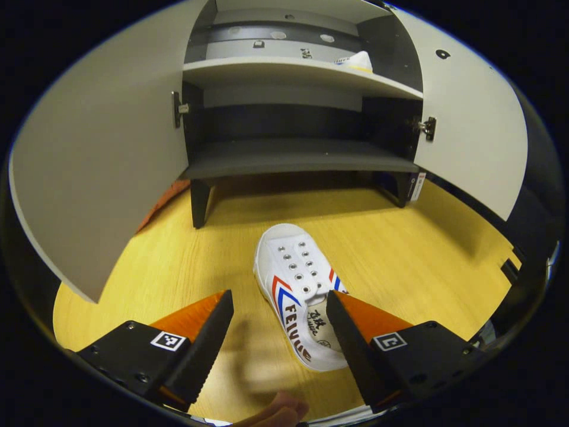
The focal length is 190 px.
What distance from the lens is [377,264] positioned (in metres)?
0.249

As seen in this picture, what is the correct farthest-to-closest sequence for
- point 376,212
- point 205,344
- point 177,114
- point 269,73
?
point 376,212 > point 269,73 > point 177,114 > point 205,344

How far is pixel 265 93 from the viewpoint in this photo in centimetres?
38.4

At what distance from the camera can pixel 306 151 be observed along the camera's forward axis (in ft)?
1.059

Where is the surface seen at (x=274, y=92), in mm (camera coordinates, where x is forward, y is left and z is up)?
(385, 22, 346)

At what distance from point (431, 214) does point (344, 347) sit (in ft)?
1.405

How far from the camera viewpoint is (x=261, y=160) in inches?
10.58

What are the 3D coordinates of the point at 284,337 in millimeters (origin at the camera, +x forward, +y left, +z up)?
(160, -1, -148)

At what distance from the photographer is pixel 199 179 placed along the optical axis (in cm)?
27.3

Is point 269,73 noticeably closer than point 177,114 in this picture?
No

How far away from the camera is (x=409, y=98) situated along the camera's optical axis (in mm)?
268

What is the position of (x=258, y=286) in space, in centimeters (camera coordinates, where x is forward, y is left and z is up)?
(21.8, 3.1, -10.3)

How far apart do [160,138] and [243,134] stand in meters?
0.339

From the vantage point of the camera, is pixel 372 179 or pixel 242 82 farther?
pixel 372 179

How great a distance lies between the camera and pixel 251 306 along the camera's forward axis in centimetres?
19.2

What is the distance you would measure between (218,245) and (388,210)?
1.142 ft

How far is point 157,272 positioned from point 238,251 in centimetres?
12.9

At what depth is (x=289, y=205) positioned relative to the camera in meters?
0.381

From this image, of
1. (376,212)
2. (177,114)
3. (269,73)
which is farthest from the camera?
(376,212)

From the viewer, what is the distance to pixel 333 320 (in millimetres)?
127

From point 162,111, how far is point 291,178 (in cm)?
37.1

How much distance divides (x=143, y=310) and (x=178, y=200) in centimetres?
29.0

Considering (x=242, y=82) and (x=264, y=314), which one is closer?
(x=264, y=314)
